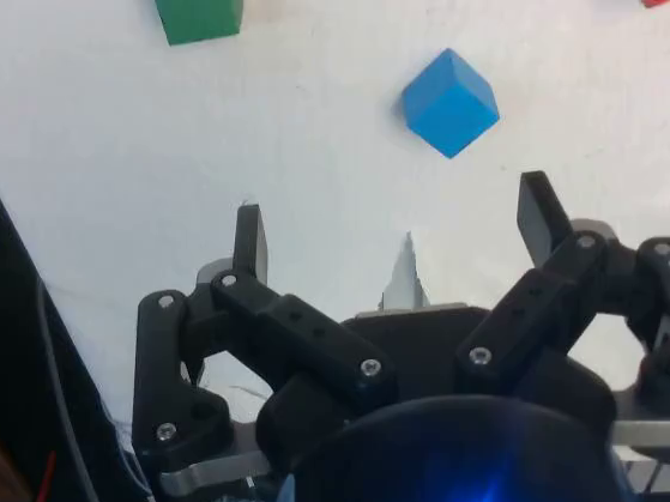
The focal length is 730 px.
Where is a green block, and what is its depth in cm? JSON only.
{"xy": [200, 19], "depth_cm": 48.7}
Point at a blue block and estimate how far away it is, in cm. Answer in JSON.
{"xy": [448, 103], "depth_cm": 52.4}
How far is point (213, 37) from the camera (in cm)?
49.6
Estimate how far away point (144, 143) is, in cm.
61.8
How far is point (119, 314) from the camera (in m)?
0.778
